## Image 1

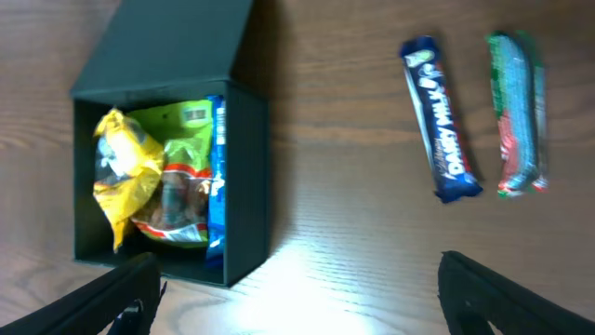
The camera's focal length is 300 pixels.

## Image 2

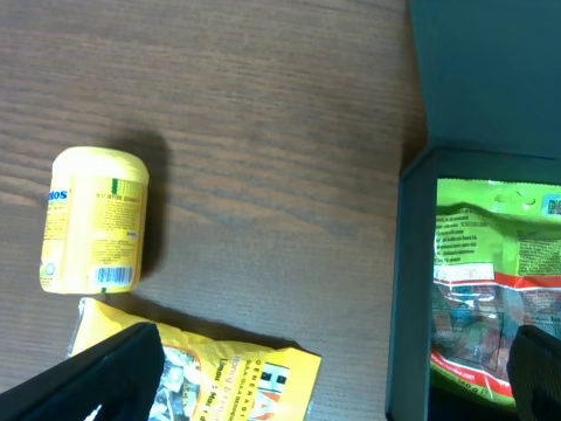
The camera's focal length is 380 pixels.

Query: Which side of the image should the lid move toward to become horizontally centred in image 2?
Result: left
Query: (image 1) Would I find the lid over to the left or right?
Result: left
